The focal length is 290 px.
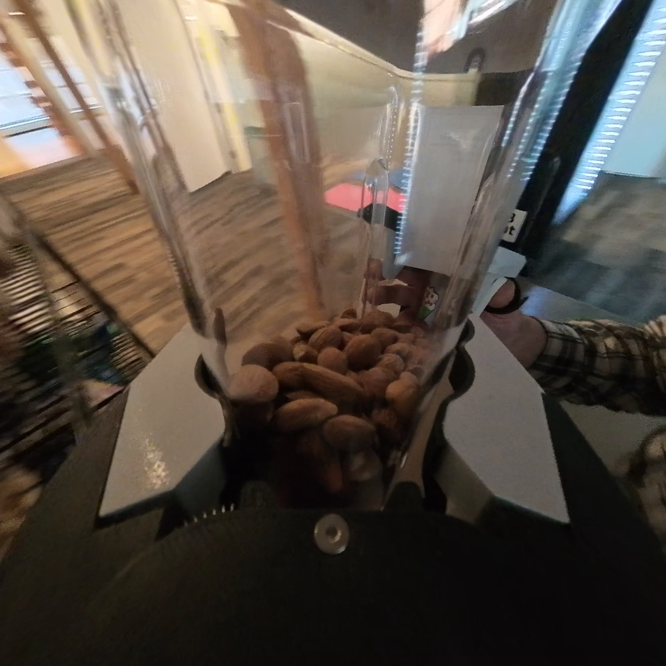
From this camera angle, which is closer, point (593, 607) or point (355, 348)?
point (593, 607)

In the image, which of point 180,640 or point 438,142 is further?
point 438,142

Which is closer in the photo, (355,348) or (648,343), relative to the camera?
(355,348)

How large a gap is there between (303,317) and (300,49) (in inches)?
2.18

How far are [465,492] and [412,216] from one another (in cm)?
6.4

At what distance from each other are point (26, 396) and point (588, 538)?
39.3 centimetres

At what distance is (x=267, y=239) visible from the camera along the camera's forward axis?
7.0 centimetres

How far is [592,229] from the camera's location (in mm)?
2556

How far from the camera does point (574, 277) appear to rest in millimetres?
2165

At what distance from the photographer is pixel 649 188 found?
289.9 centimetres

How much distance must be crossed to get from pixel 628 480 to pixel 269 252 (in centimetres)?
42.4

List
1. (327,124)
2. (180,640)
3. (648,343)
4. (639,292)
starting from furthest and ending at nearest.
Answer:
(639,292) > (648,343) > (327,124) > (180,640)

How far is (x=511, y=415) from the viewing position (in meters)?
0.075

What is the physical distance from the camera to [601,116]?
1519 millimetres

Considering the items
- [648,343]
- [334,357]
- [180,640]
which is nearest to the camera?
[180,640]

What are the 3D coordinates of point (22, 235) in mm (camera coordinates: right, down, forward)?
(-590, -185, 547)

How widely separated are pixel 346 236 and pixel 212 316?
4.4cm

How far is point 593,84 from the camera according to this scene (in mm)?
1462

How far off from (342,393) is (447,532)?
40mm

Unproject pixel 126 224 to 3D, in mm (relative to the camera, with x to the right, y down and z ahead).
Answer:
(-2945, -1551, 4094)

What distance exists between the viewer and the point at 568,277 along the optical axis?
2173 millimetres

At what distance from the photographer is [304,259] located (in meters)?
0.073

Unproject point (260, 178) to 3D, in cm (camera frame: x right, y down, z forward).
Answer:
(-1.6, -3.4, 6.3)
